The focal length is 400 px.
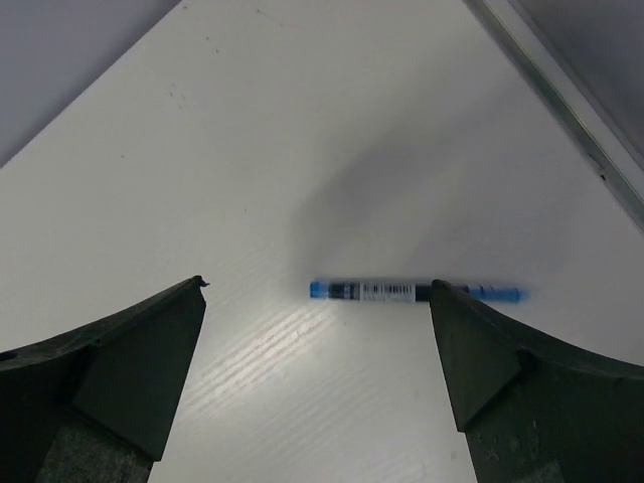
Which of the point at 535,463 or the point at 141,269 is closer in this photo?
the point at 535,463

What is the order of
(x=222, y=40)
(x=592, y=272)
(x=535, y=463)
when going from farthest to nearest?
1. (x=222, y=40)
2. (x=592, y=272)
3. (x=535, y=463)

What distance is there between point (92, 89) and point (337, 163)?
163mm

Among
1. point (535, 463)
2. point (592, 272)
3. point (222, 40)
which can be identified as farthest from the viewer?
point (222, 40)

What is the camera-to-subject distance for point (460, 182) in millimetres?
217

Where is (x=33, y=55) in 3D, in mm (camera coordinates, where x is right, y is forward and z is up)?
(-155, 203, 95)

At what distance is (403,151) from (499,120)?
0.054 meters

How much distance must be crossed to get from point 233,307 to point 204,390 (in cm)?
5.7

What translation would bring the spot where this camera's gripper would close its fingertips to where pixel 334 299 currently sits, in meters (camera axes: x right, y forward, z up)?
(0.008, 0.081, -0.016)

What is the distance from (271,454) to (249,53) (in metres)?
0.242

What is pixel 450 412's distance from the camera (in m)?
0.223

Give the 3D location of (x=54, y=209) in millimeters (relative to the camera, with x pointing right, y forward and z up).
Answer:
(-181, 256, 19)

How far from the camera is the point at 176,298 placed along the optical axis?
4.89 inches

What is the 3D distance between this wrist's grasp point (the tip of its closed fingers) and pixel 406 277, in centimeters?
8.9

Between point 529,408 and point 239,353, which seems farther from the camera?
point 239,353

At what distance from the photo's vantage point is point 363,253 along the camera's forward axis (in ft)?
0.744

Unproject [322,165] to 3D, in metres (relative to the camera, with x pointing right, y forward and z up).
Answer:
(-0.005, 0.228, 0.042)

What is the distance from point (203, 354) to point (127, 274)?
0.234ft

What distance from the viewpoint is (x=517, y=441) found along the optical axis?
0.262ft

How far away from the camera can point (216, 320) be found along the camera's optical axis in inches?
9.54

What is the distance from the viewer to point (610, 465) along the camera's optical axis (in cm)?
5.8

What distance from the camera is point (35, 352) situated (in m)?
0.079

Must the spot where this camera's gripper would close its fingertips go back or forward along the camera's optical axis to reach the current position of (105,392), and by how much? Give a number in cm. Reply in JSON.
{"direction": "back", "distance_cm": 6.4}

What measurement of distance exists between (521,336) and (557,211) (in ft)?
0.481

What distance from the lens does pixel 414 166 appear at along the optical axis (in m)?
0.220

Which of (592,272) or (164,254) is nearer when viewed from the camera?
(592,272)

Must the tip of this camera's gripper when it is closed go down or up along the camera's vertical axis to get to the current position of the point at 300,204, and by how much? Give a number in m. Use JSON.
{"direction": "up", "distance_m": 0.039}
